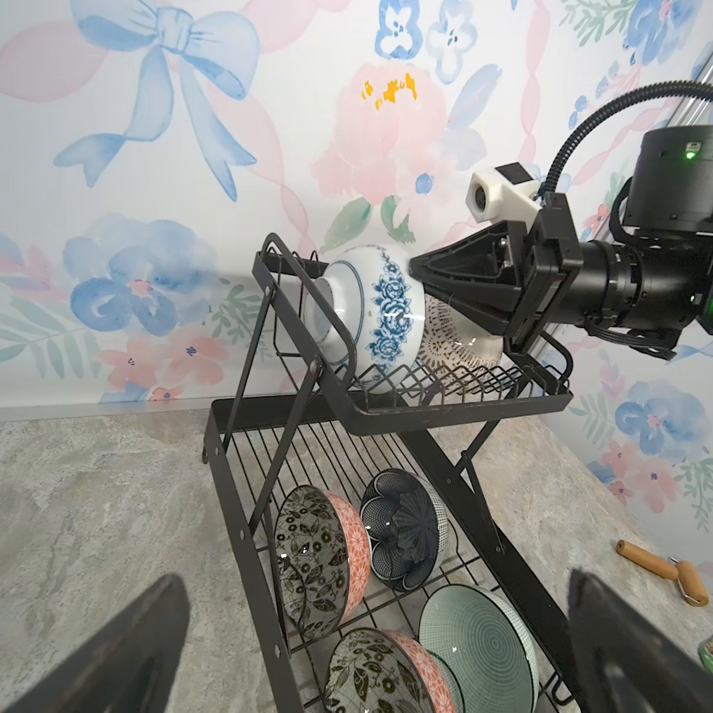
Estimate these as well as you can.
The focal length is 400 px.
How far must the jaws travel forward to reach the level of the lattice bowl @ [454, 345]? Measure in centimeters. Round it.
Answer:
29 centimeters
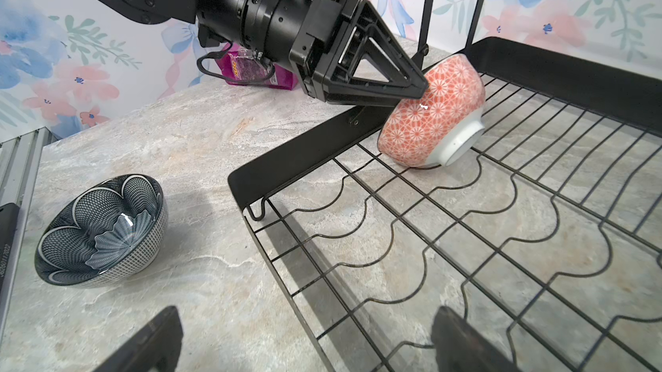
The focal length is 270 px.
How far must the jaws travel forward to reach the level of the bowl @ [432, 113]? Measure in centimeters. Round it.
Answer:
17 centimeters
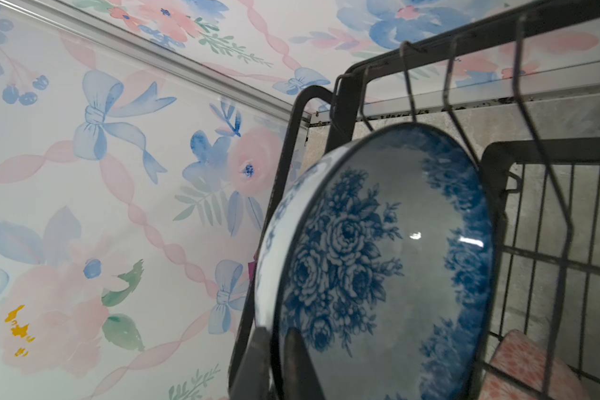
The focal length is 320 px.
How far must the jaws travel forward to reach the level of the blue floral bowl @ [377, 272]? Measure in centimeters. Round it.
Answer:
4 centimeters
